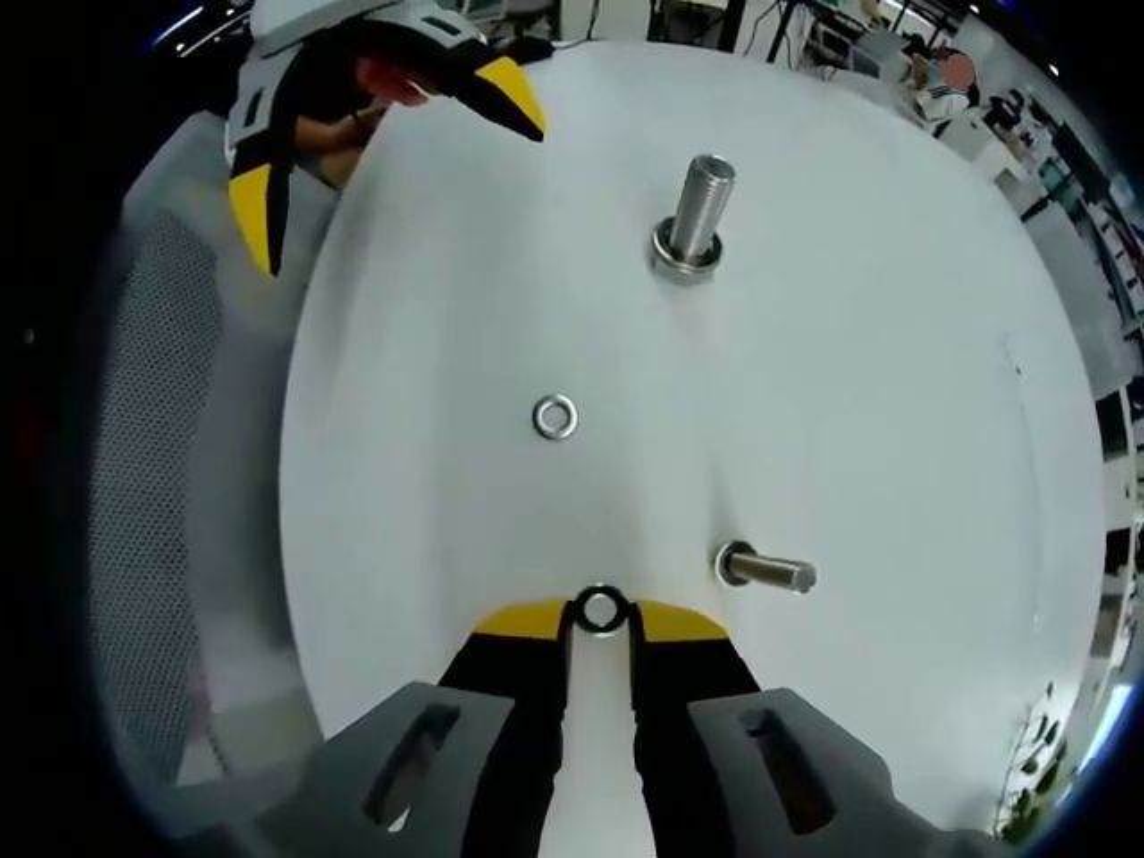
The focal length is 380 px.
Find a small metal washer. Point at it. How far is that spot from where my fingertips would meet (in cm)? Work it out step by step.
Where the fingertips would meet: pixel (595, 610), depth: about 12.5 cm
Small metal washer: pixel (555, 401), depth: about 16.3 cm
Forward = object depth - fingertip depth = 16.3 - 12.5 = 3.8 cm
Right of the fingertips: about -1.7 cm
Down from the fingertips: about -7.7 cm
Straight-line distance = sqrt(forward^2 + right^2 + down^2) = sqrt(3.8^2 + (-1.7)^2 + (-7.7)^2) = 8.8 cm
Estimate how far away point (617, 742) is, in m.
0.128
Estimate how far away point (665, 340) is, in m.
0.170
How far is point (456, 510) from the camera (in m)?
0.153
